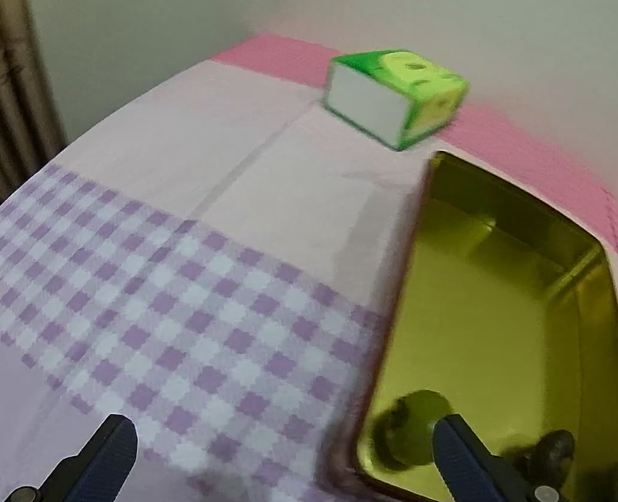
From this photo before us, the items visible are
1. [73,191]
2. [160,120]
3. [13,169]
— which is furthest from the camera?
[13,169]

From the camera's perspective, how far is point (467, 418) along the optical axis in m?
0.18

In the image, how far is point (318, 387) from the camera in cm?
18.3

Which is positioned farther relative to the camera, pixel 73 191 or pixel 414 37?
pixel 414 37

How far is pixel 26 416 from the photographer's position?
5.57 inches

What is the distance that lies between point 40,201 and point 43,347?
13.3 cm

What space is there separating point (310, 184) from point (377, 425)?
0.18 meters

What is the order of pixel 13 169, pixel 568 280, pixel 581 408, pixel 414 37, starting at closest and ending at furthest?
pixel 581 408 → pixel 568 280 → pixel 414 37 → pixel 13 169

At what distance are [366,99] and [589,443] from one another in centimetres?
33.5

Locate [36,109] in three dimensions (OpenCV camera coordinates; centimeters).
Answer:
(-72.4, -43.0, 75.4)

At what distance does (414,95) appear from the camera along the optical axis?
295 mm

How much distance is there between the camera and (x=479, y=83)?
0.44 meters

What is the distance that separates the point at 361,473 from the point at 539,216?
249mm

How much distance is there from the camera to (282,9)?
472mm

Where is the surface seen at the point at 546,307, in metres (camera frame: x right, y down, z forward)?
(0.189, 0.036, 0.247)

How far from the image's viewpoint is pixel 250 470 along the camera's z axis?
15.1cm

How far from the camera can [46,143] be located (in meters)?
0.84

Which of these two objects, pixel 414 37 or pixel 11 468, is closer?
pixel 11 468

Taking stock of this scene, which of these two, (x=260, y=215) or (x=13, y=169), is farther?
(x=13, y=169)

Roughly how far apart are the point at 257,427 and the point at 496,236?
9.42 inches

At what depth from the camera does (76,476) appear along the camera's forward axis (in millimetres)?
61

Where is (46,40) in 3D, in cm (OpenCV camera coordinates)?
(-64.2, -58.3, 65.2)

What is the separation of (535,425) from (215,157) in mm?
306
